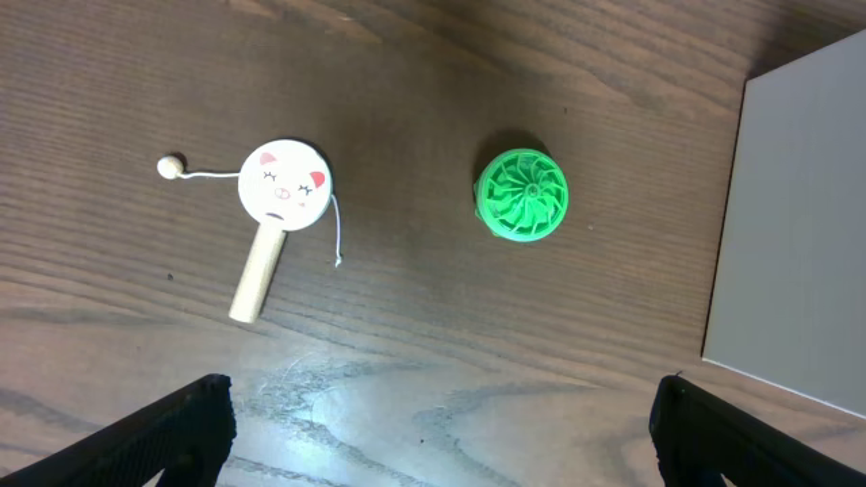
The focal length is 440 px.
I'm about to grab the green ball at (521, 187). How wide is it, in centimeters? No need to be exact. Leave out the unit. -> 5
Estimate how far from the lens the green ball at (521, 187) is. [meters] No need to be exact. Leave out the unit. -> 0.24
